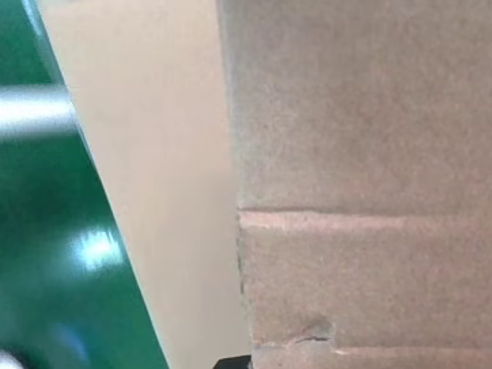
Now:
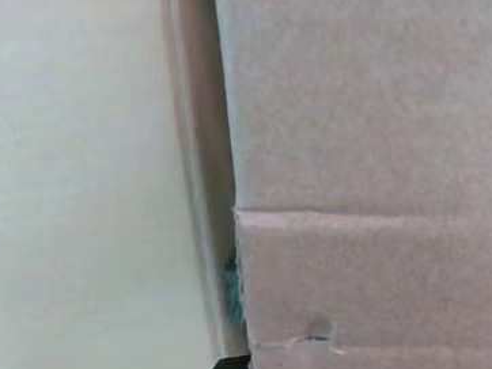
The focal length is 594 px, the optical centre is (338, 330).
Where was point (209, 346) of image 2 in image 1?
out of view
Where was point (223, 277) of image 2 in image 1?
out of view
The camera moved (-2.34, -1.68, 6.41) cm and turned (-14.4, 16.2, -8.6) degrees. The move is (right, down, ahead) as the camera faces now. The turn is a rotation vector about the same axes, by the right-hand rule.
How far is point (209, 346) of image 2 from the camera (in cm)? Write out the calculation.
Match in image 1: out of view, so can't triangulate
Depth by eye ≈ 42.1 cm
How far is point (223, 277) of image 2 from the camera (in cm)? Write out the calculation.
Match in image 1: out of view, so can't triangulate
Depth by eye ≈ 40.1 cm
